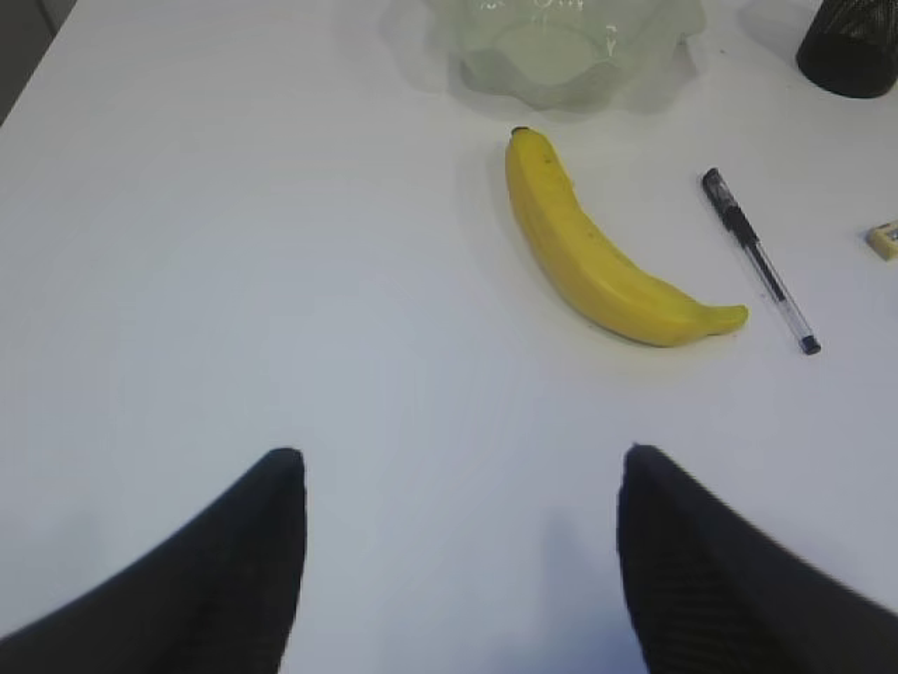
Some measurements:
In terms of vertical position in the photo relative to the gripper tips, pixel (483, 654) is further down.
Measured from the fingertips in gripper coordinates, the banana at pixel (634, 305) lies 9.6 cm to the right, 5.7 cm down and 25.0 cm forward.
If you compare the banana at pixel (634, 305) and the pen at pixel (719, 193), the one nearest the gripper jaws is the banana.
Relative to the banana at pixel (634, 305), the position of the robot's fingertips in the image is lower.
